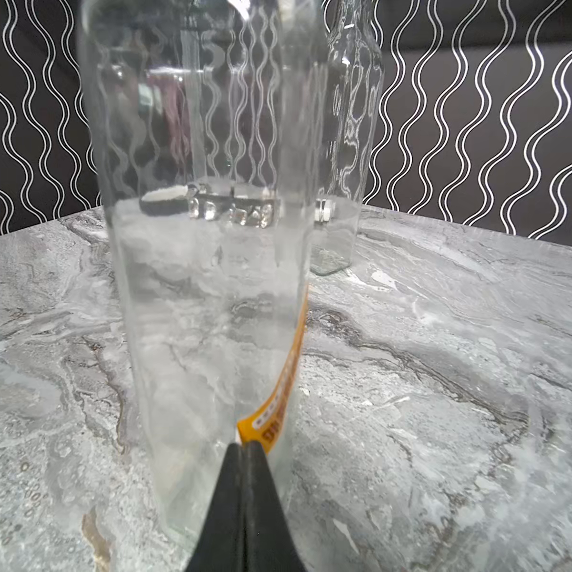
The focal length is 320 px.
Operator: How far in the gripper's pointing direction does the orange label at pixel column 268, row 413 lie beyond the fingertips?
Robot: Looks like 16 mm.
